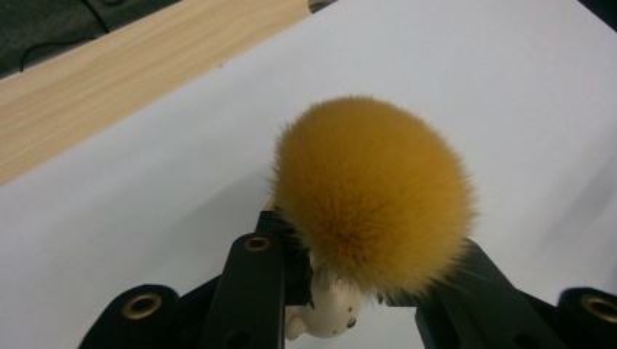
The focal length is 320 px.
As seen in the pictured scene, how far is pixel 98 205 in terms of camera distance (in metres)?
0.21

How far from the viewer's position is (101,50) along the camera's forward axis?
10.87 inches

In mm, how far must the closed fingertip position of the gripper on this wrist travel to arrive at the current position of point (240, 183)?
136

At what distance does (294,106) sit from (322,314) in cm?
19.5

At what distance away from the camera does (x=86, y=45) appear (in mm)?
275

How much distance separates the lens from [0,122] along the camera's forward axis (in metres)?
0.24

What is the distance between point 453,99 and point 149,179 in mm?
266

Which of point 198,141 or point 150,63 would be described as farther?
point 150,63

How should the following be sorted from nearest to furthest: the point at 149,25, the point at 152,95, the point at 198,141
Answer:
the point at 198,141 < the point at 152,95 < the point at 149,25

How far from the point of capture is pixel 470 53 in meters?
0.31

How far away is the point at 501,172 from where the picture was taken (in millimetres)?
273

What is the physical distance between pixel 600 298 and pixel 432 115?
0.785 feet

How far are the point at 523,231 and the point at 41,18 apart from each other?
1383 millimetres

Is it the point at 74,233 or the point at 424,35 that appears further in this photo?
the point at 424,35

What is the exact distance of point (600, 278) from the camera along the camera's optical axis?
25.4 cm

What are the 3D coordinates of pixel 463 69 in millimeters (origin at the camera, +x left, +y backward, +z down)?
(-150, -304, -103)

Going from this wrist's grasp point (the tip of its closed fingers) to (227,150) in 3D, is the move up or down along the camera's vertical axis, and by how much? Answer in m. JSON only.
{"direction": "up", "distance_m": 0.026}

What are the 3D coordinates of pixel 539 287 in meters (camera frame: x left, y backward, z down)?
(-0.180, -0.244, 0.088)

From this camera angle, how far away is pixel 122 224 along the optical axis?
8.41 inches

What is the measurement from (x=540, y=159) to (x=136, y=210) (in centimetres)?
33.8

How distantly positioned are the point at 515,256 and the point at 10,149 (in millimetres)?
400

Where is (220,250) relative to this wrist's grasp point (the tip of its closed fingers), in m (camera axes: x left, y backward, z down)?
(0.070, -0.104, 0.045)

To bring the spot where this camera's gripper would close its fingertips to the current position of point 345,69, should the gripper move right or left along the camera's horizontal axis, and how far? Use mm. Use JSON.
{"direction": "right", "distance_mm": 24}

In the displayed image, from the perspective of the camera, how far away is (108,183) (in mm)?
221

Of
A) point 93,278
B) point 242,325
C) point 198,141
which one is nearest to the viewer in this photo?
point 242,325

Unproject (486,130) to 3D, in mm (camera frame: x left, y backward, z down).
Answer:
(-161, -285, -40)

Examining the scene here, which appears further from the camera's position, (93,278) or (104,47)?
(104,47)
